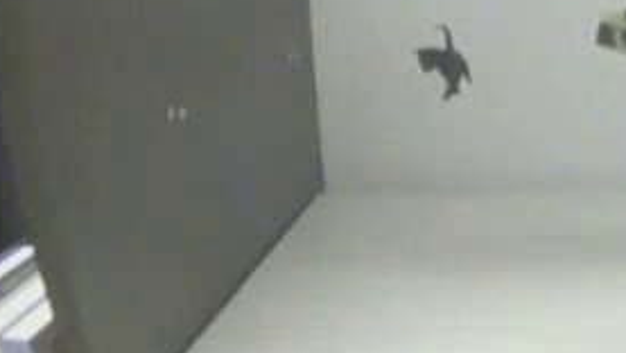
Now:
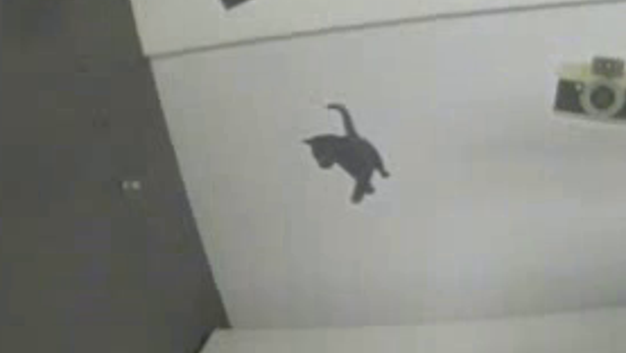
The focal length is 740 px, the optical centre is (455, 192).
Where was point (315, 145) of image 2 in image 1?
[421, 55]
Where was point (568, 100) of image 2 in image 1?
[605, 37]
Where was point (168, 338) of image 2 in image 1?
[293, 179]
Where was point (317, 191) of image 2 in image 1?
[418, 88]
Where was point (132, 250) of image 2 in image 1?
[284, 104]
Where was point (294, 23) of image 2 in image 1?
out of view
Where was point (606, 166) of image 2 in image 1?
out of view
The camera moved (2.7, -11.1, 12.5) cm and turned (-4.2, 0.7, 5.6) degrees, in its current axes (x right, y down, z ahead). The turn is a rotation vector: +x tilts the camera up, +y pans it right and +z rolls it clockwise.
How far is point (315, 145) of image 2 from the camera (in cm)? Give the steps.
Same point in image 1: (421, 55)
Lens distortion: too large to triangulate
Depth ≈ 34.7 cm
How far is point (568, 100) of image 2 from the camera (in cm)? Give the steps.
Same point in image 1: (605, 37)
Lens distortion: too large to triangulate
Depth ≈ 33.2 cm
